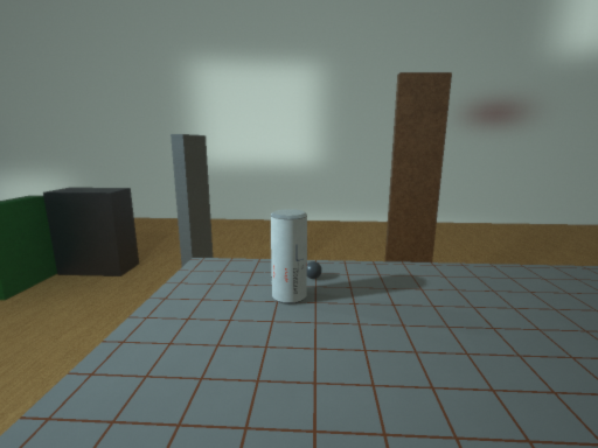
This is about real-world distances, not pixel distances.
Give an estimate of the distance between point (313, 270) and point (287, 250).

approx. 11.5 cm

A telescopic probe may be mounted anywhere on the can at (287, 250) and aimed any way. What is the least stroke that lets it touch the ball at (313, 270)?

approx. 4.3 cm

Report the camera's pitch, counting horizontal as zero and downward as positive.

approx. 14°

